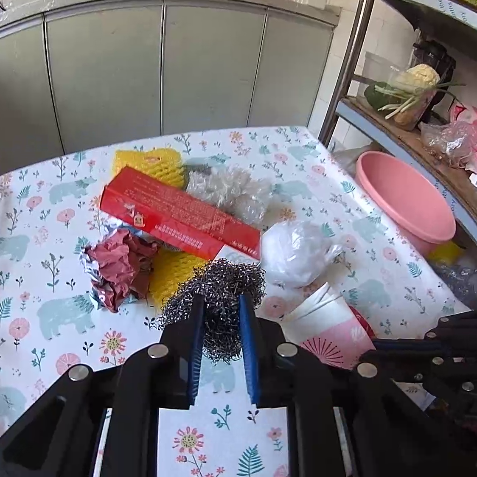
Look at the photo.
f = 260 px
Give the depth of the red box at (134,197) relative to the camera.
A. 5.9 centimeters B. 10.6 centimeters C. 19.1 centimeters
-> C
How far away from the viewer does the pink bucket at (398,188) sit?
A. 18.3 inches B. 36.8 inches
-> A
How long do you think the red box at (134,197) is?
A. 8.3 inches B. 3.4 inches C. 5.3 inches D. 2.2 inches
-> C
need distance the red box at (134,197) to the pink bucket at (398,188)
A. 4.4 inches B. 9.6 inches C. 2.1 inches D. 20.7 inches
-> D
